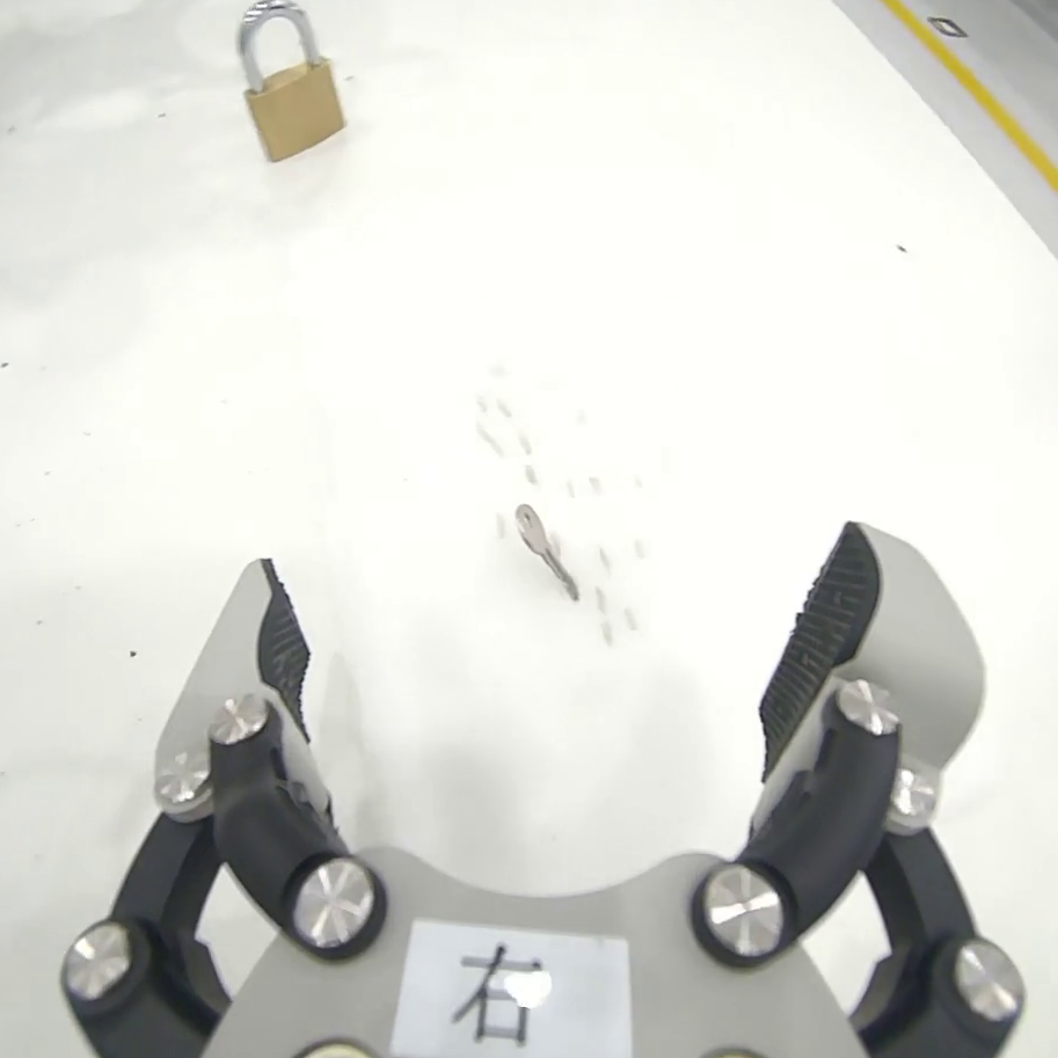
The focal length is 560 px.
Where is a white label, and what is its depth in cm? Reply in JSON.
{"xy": [483, 997], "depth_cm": 5.1}
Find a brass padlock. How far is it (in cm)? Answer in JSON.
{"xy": [293, 104], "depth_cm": 25.8}
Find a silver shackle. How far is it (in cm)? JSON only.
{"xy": [277, 7], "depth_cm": 22.6}
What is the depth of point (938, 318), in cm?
25.1
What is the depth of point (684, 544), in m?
0.204
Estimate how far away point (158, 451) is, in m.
0.215
